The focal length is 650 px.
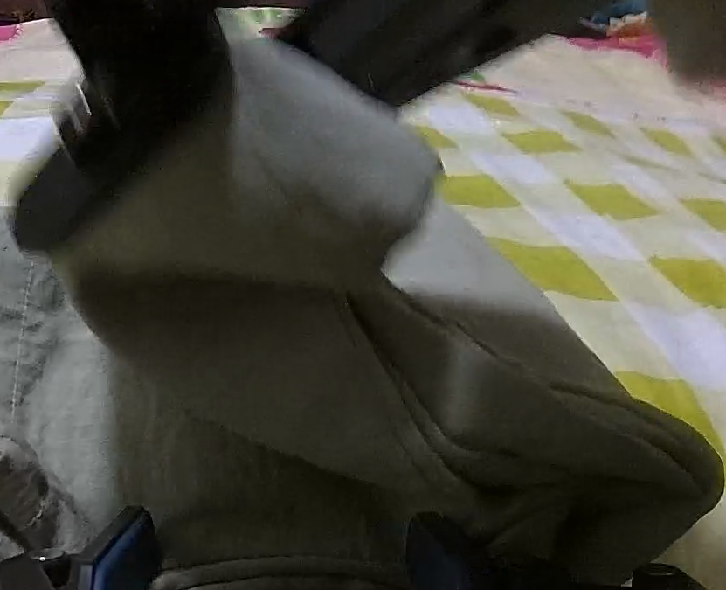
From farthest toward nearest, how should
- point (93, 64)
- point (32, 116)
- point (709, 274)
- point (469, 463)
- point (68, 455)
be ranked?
point (32, 116)
point (709, 274)
point (68, 455)
point (469, 463)
point (93, 64)

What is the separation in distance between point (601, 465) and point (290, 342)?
64 mm

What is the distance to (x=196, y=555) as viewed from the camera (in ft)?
0.456

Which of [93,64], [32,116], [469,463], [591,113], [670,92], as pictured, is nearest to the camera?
[93,64]

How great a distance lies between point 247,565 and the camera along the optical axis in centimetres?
13.8

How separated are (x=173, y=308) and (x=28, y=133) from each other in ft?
1.114

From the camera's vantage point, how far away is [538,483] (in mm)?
121

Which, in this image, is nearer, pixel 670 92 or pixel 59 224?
pixel 59 224

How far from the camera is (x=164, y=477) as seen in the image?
14.6 cm

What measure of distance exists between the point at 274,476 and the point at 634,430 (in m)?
0.081

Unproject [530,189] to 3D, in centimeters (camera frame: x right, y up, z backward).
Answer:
(10.8, 6.9, -40.5)

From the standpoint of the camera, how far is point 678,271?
32.4cm

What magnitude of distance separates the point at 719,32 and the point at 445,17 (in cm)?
4.9

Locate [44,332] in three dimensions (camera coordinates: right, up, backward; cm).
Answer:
(-10.0, -1.0, -18.8)

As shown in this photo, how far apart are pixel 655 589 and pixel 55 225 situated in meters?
0.107

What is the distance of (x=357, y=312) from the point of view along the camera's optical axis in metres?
0.115

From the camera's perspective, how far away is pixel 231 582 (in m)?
0.136

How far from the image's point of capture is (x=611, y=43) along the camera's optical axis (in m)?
1.176

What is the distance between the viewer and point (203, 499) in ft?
0.471

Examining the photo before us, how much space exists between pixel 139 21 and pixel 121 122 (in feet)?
0.047

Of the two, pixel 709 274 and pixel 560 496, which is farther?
pixel 709 274

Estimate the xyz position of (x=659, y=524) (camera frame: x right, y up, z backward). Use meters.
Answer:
(0.064, -0.046, -0.121)

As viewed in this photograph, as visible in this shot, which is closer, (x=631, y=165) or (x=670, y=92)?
(x=631, y=165)
